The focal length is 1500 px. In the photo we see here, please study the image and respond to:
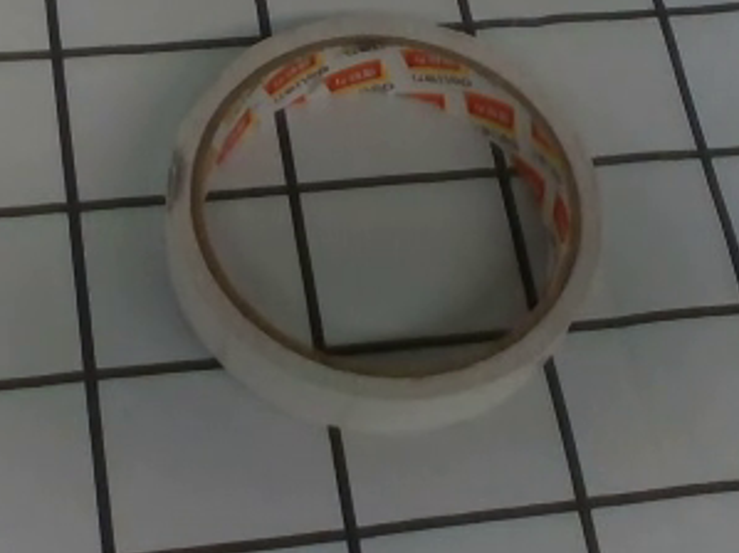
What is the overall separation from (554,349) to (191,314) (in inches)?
3.20

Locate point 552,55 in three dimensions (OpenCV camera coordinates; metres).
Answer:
(0.046, -0.056, 0.385)

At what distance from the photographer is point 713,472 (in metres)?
0.334

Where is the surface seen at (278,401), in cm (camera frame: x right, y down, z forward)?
(-2.0, 2.7, 32.5)

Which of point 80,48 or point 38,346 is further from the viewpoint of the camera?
point 80,48

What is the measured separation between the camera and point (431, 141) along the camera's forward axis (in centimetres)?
36.7

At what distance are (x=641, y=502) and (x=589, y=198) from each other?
6.9 cm

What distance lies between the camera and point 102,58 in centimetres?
36.7

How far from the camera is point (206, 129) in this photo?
1.106 ft

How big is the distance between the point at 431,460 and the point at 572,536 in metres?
0.034

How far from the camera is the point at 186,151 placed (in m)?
0.334

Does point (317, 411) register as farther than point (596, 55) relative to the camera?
No

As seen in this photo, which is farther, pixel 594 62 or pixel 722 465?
pixel 594 62

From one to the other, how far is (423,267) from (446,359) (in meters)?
0.024

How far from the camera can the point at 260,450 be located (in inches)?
12.68

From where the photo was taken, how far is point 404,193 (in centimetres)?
35.8

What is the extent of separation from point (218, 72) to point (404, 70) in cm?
4.5

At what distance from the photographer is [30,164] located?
1.147ft

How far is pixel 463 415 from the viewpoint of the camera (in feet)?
1.077

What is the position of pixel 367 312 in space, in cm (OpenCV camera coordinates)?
(-0.1, 0.8, 34.2)

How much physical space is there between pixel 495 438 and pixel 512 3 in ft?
0.403
